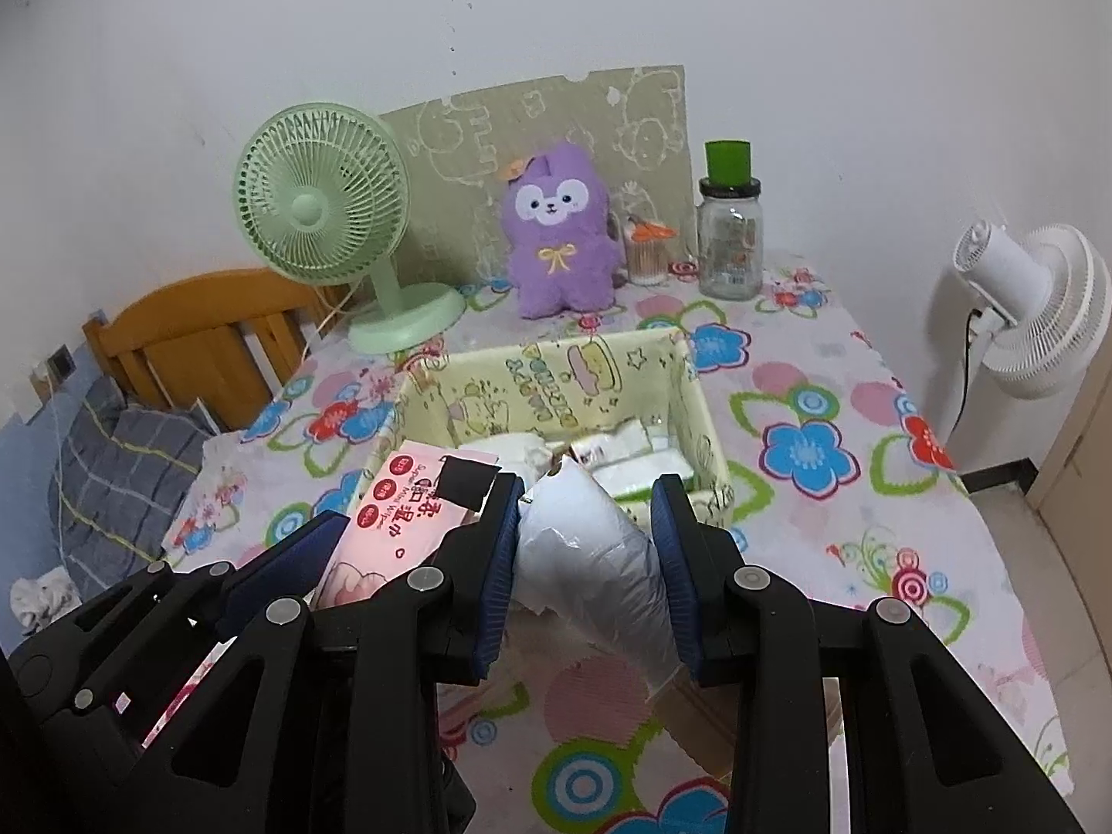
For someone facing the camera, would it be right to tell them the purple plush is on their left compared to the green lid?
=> no
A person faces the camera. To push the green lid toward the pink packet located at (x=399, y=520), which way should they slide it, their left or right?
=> right
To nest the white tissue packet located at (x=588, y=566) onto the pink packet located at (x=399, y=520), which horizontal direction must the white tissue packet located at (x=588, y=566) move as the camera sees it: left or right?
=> left
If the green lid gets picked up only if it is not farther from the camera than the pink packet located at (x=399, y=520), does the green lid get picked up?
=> no
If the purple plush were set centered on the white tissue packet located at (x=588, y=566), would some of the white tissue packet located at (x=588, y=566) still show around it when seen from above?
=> no
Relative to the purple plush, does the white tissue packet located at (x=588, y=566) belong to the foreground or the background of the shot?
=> the foreground
